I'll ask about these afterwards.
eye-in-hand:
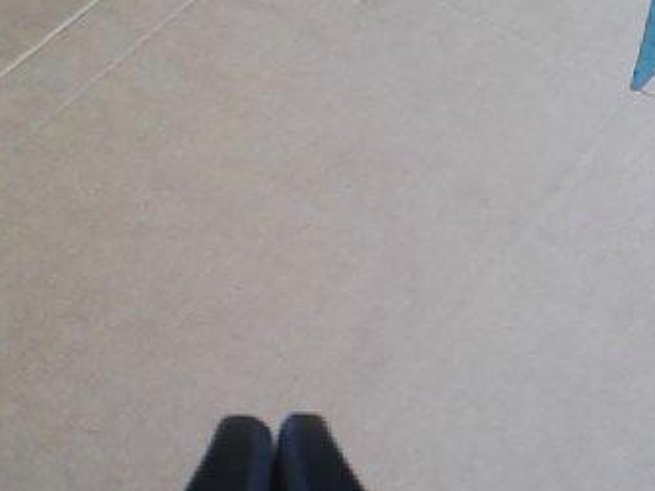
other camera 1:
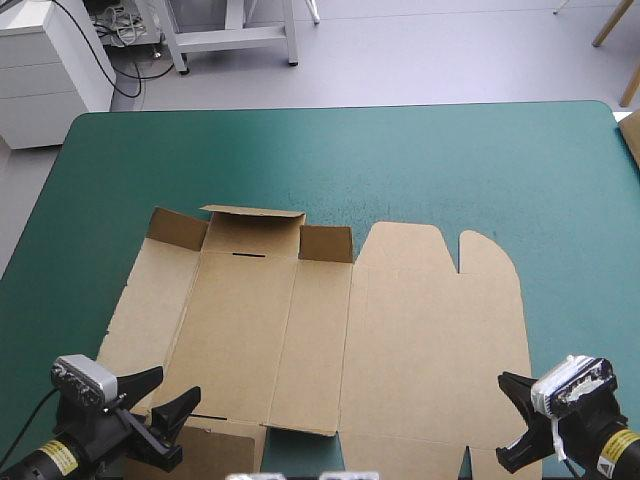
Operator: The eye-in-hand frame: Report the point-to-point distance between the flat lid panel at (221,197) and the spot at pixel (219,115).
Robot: 1.4in.
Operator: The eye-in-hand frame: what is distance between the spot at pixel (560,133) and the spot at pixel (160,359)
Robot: 6.1in.
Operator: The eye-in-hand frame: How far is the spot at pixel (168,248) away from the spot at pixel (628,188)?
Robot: 5.9in.
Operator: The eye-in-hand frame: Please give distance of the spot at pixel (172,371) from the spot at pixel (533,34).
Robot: 7.3in.
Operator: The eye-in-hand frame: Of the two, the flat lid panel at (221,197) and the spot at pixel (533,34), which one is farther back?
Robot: The spot at pixel (533,34).
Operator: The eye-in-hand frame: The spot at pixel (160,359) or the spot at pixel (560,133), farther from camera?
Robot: The spot at pixel (560,133).
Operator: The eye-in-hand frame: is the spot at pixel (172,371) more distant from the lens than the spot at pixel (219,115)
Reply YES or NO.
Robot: NO.
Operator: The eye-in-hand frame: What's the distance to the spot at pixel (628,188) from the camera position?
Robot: 12.6in.
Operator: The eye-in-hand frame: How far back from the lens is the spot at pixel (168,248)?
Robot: 11.7in.
